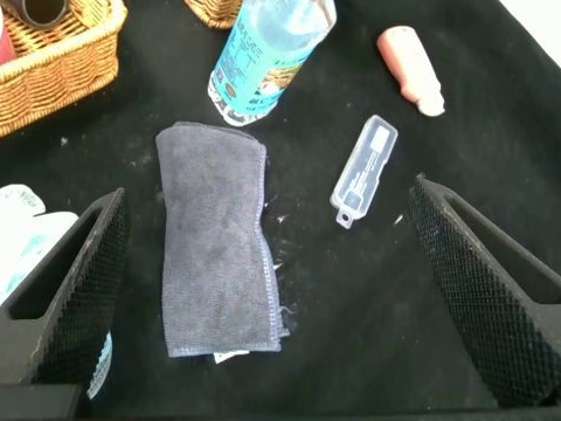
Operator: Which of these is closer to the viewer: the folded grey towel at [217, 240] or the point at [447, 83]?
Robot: The folded grey towel at [217, 240] is closest.
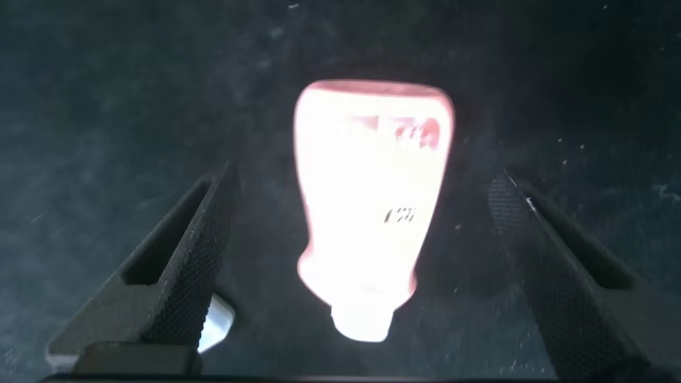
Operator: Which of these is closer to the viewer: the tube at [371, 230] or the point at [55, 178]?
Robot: The tube at [371, 230] is closest.
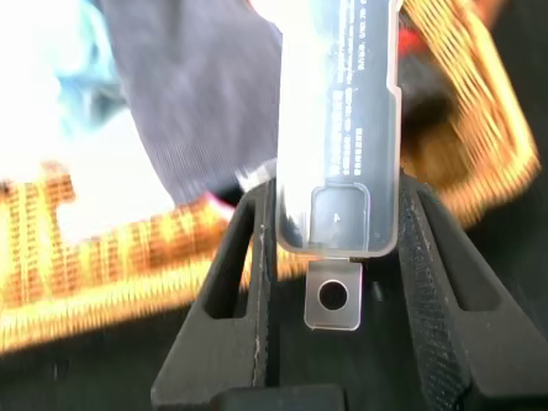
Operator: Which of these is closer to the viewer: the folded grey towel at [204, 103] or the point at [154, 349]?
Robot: The folded grey towel at [204, 103] is closest.
